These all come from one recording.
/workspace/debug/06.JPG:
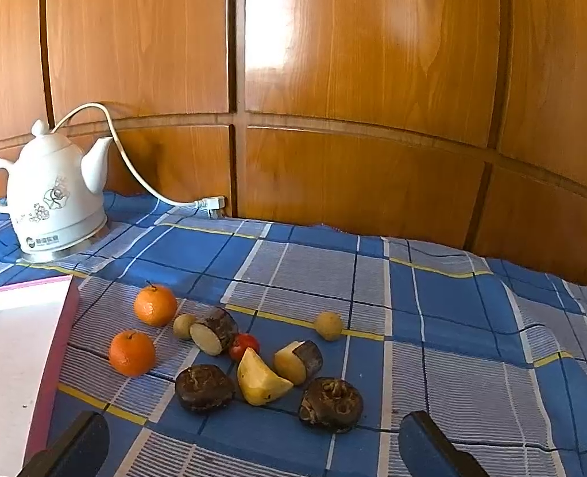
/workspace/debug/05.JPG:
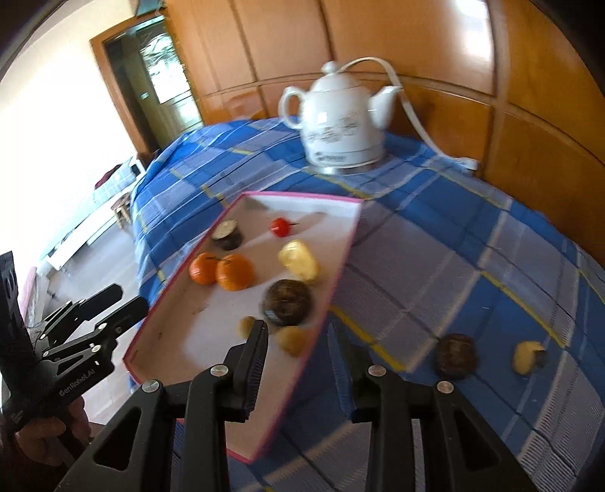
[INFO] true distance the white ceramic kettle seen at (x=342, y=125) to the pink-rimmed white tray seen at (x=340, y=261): 23.4 centimeters
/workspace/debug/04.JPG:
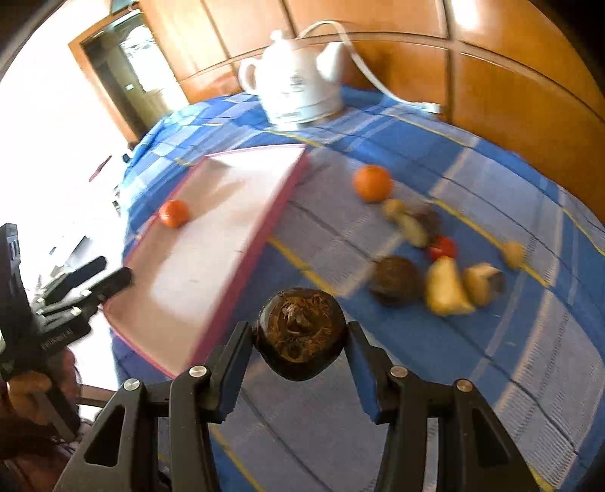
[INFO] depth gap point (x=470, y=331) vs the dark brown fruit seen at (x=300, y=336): 3.8 centimeters
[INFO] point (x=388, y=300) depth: 16.3 centimeters
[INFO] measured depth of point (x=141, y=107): 266.4 centimeters
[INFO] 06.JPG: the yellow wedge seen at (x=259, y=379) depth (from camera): 23.9 centimeters
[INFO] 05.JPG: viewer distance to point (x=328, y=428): 15.5 centimeters
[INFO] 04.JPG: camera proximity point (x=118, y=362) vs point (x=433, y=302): Point (x=433, y=302)
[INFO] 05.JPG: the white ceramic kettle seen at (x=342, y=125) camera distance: 31.1 centimeters
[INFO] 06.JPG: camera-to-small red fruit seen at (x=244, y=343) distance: 28.4 centimeters
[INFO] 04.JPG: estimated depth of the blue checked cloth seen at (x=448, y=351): 14.4 centimeters
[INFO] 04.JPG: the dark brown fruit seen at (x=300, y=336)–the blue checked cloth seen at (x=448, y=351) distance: 12.7 centimeters
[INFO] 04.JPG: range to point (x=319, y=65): 27.8 centimeters
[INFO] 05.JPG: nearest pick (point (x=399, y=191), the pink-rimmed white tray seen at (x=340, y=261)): The pink-rimmed white tray seen at (x=340, y=261)
